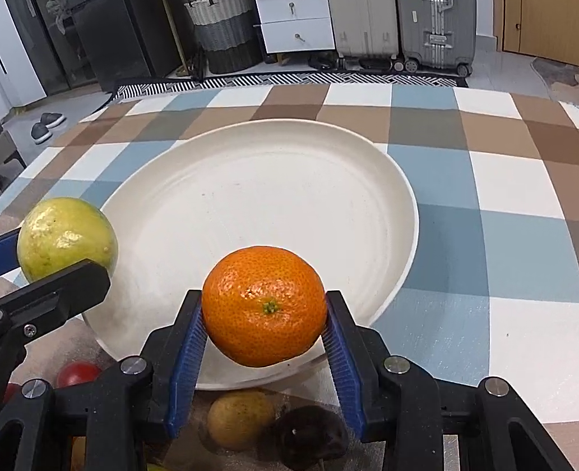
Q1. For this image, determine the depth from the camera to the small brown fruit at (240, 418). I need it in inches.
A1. 4.5 in.

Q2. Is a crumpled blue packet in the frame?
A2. No.

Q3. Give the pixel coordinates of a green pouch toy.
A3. I can't find the green pouch toy in this picture.

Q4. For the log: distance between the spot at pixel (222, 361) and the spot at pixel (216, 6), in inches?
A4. 66.7 in.

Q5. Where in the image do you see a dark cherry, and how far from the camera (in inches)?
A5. (312, 437), 4.2 in

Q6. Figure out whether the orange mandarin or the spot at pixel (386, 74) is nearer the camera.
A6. The orange mandarin.

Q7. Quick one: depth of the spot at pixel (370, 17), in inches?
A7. 48.8 in.

